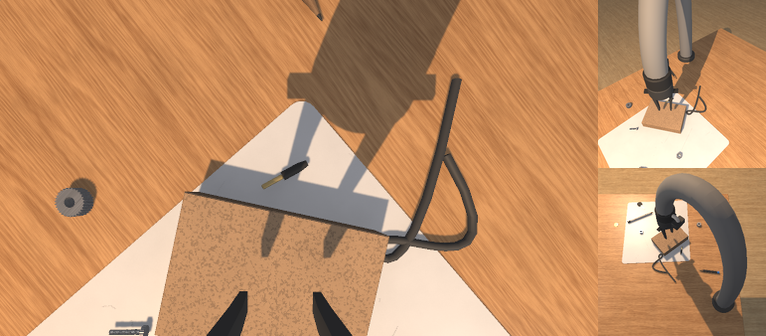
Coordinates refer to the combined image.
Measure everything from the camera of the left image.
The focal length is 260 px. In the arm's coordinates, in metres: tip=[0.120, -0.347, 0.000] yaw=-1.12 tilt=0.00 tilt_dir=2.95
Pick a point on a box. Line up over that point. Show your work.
Box: pixel (271, 275)
Where the gripper would land: (280, 283)
Error right in the picture: about -0.006 m
Error up in the picture: about 0.005 m
Picture right, in the arm's axes = (cos(yaw), sin(yaw)) = (cos(-1.12), sin(-1.12)) = (0.436, -0.900)
Picture up, in the arm's axes = (-sin(yaw), cos(yaw)) = (0.900, 0.436)
Move = error right * picture right + error up * picture up = -0.006 * (0.436, -0.900) + 0.005 * (0.900, 0.436) = (0.002, 0.008) m
Target = tip + move = (0.120, -0.347) + (0.002, 0.008) = (0.122, -0.339) m
Length of the move = sqrt(0.002^2 + 0.008^2) = 0.008 m
Lined up to begin with (within 0.02 m)? 0.008 < 0.02, so yes
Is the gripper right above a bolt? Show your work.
Bolt: pixel (141, 331)
Where the gripper would land: (280, 283)
Error right in the picture: about -0.105 m
Error up in the picture: about -0.046 m
Picture right, in the arm's axes = (cos(yaw), sin(yaw)) = (cos(-1.12), sin(-1.12)) = (0.436, -0.900)
Picture up, in the arm's axes = (-sin(yaw), cos(yaw)) = (0.900, 0.436)
Move = error right * picture right + error up * picture up = -0.105 * (0.436, -0.900) + (-0.046) * (0.900, 0.436) = (-0.087, 0.074) m
Target = tip + move = (0.120, -0.347) + (-0.087, 0.074) = (0.033, -0.273) m
Length of the move = sqrt((-0.087)^2 + 0.074^2) = 0.114 m
Lined up (within 0.02 m)? 0.114 >= 0.02, so no
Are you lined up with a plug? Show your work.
Plug: pixel (287, 173)
Where the gripper would land: (280, 283)
Error right in the picture: about 0.005 m
Error up in the picture: about 0.077 m
Picture right, in the arm's axes = (cos(yaw), sin(yaw)) = (cos(-1.12), sin(-1.12)) = (0.436, -0.900)
Picture up, in the arm's axes = (-sin(yaw), cos(yaw)) = (0.900, 0.436)
Move = error right * picture right + error up * picture up = 0.005 * (0.436, -0.900) + 0.077 * (0.900, 0.436) = (0.071, 0.029) m
Target = tip + move = (0.120, -0.347) + (0.071, 0.029) = (0.191, -0.318) m
Length of the move = sqrt(0.071^2 + 0.029^2) = 0.077 m
Lined up (within 0.02 m)? 0.077 >= 0.02, so no
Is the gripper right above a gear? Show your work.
Gear: pixel (69, 202)
Where the gripper would land: (280, 283)
Error right in the picture: about -0.163 m
Error up in the picture: about 0.052 m
Picture right, in the arm's axes = (cos(yaw), sin(yaw)) = (cos(-1.12), sin(-1.12)) = (0.436, -0.900)
Picture up, in the arm's axes = (-sin(yaw), cos(yaw)) = (0.900, 0.436)
Move = error right * picture right + error up * picture up = -0.163 * (0.436, -0.900) + 0.052 * (0.900, 0.436) = (-0.024, 0.169) m
Target = tip + move = (0.120, -0.347) + (-0.024, 0.169) = (0.096, -0.178) m
Length of the move = sqrt((-0.024)^2 + 0.169^2) = 0.171 m
Lined up (within 0.02 m)? 0.171 >= 0.02, so no
